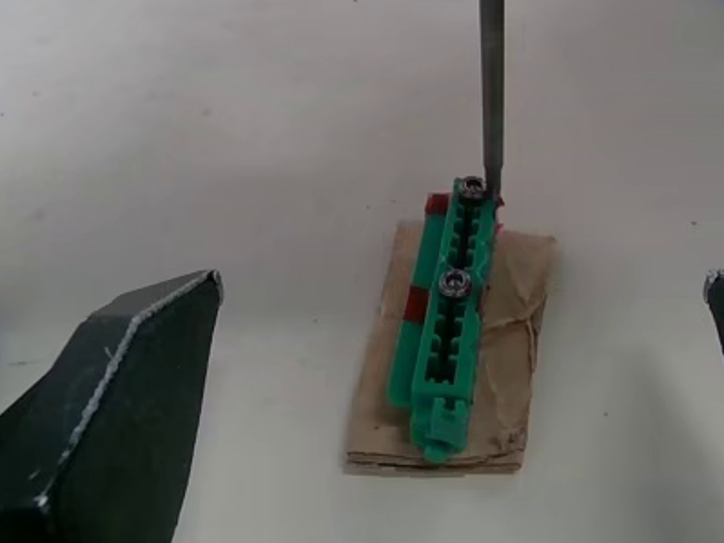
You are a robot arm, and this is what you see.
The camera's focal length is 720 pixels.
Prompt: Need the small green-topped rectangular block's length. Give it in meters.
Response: Around 0.047 m

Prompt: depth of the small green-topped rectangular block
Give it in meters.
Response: Around 0.110 m

